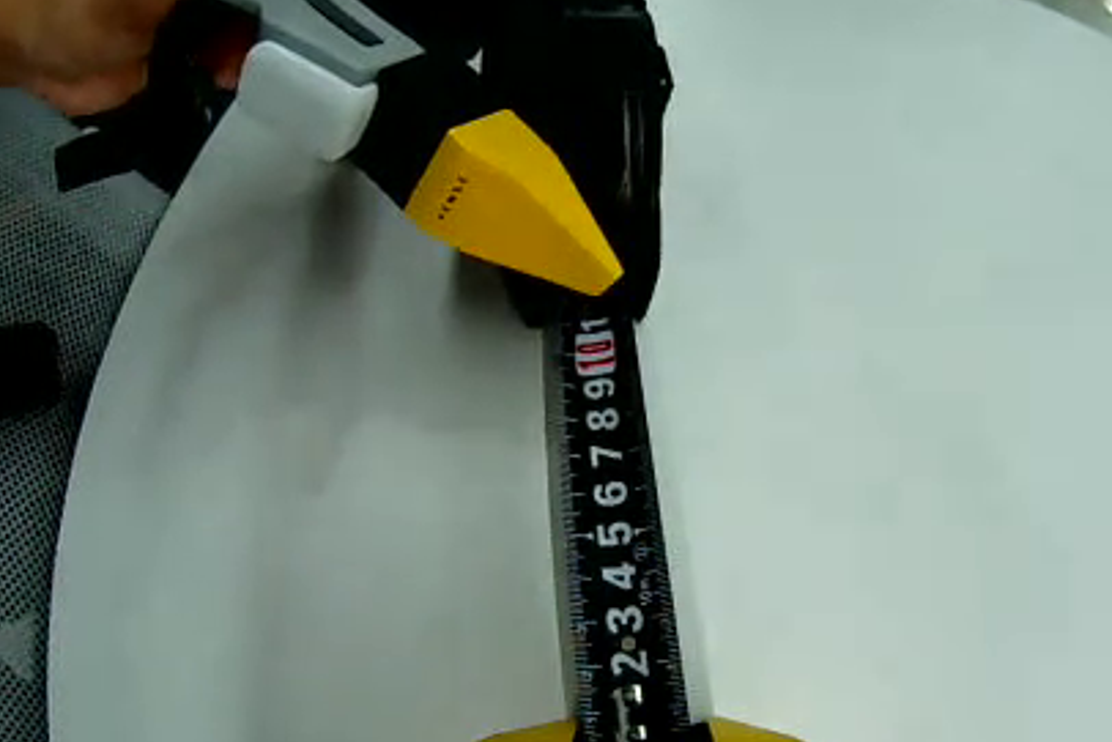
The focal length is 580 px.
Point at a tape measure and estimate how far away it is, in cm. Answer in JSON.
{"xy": [631, 707], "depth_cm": 10.7}
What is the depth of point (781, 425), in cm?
15.9
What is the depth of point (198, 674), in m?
0.12
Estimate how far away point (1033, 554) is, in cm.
14.3
